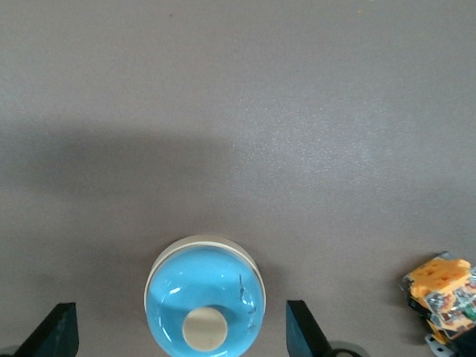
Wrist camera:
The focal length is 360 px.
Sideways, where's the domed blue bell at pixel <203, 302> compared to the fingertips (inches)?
0.4 in right
